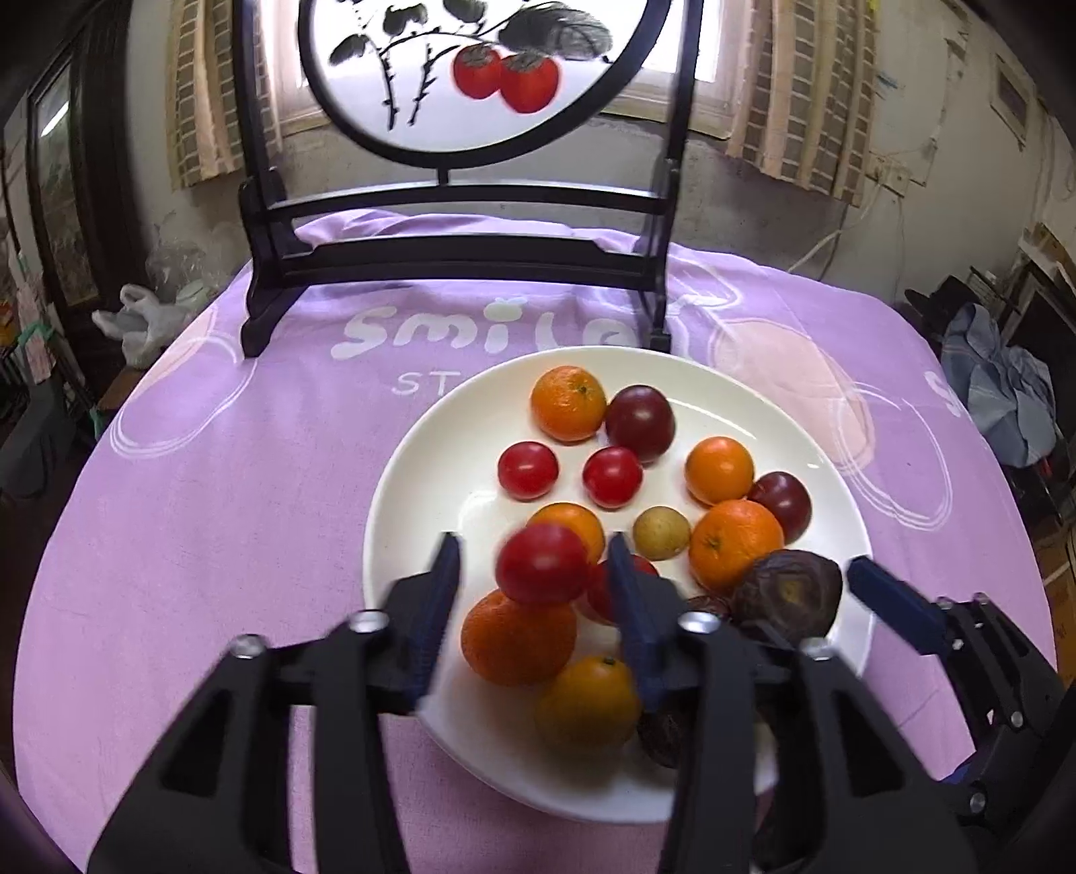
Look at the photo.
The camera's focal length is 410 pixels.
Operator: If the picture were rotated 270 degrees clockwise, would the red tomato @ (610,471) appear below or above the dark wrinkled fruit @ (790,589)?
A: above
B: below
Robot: B
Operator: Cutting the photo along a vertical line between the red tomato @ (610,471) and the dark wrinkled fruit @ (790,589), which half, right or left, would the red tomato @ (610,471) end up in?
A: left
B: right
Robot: A
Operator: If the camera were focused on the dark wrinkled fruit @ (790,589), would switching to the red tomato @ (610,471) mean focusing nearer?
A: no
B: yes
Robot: A
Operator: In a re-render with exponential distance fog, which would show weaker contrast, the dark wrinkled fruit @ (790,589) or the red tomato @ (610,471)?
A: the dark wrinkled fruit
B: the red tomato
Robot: B
